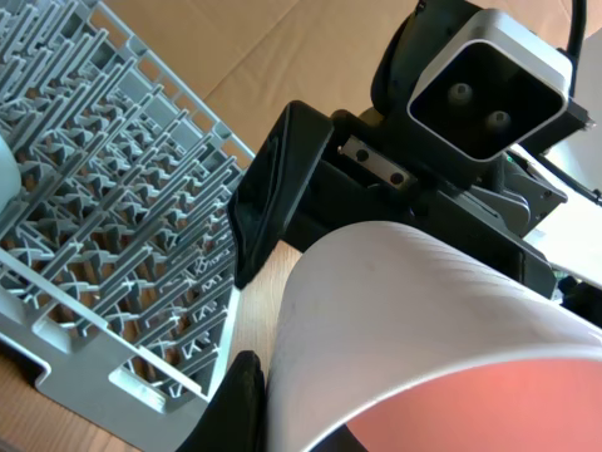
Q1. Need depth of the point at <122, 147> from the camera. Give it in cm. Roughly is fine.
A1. About 57 cm

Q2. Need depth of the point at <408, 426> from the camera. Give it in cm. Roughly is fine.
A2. About 10 cm

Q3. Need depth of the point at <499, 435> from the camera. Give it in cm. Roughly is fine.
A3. About 10 cm

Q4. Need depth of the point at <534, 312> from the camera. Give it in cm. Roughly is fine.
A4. About 6 cm

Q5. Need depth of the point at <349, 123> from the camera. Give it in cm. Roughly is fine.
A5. About 20 cm

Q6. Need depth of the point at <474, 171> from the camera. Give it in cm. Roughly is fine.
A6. About 19 cm

